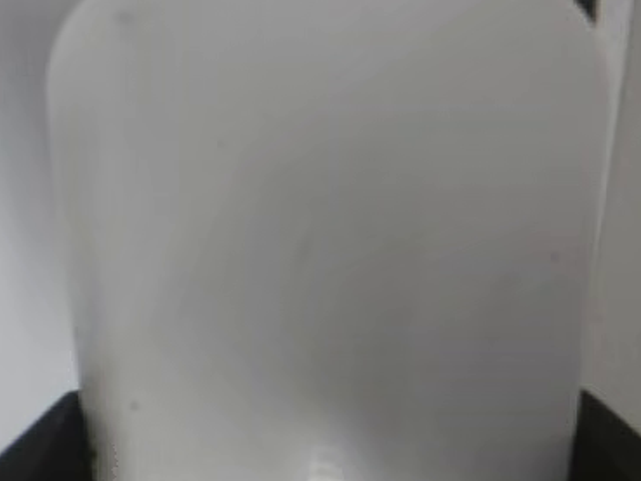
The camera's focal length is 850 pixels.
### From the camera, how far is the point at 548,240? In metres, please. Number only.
0.100

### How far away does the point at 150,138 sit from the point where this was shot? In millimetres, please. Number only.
97

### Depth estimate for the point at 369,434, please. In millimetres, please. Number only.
106

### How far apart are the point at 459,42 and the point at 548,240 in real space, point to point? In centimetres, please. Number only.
2.5

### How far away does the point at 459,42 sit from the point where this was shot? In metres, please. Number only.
0.093

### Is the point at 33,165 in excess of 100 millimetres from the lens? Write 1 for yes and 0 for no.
1

